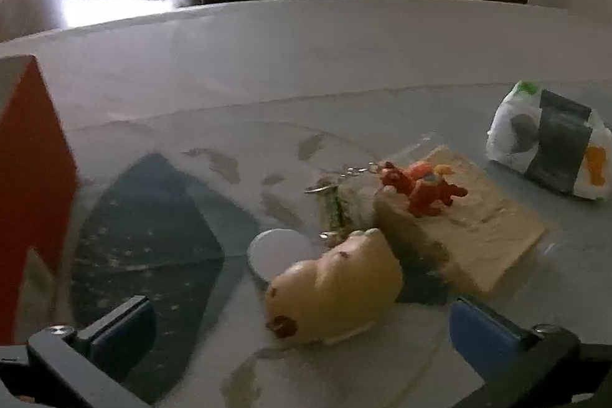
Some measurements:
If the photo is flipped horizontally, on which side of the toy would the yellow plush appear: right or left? right
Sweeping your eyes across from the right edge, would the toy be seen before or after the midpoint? before
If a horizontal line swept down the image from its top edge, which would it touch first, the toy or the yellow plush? the toy
